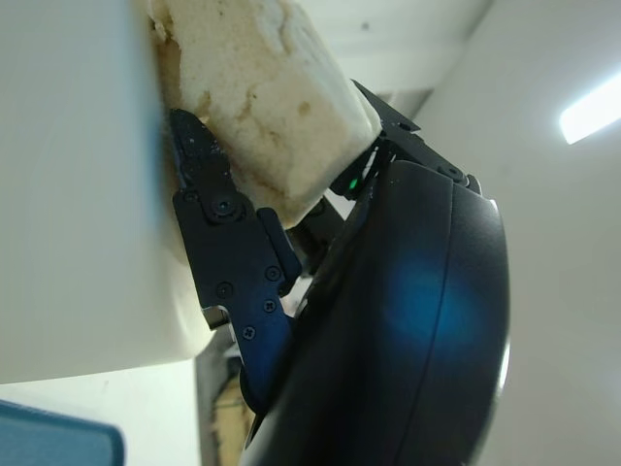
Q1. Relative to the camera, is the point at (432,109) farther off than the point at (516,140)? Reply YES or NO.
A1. YES.

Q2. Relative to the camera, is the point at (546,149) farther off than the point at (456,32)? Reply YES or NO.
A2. NO.

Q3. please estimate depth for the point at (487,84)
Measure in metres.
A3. 2.67 meters.

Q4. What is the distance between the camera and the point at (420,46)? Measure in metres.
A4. 2.79 meters.

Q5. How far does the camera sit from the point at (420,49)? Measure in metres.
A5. 2.81 meters.

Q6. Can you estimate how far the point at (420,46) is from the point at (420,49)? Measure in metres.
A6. 0.03 meters.

